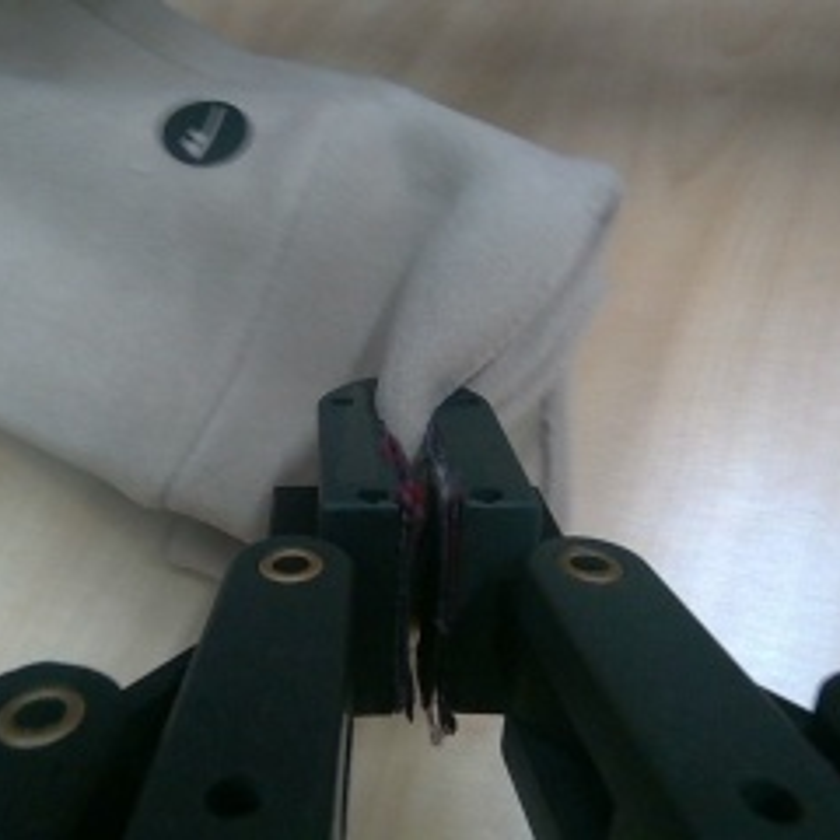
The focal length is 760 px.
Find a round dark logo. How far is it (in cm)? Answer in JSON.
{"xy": [204, 134], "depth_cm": 14.4}
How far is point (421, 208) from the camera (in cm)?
12.8
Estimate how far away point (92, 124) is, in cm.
14.7
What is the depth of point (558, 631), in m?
0.07
